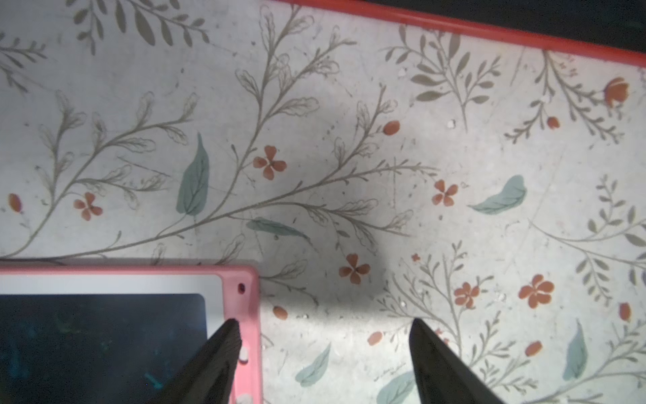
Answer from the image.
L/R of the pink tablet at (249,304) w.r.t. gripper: Left
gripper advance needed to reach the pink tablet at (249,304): 1.2 cm
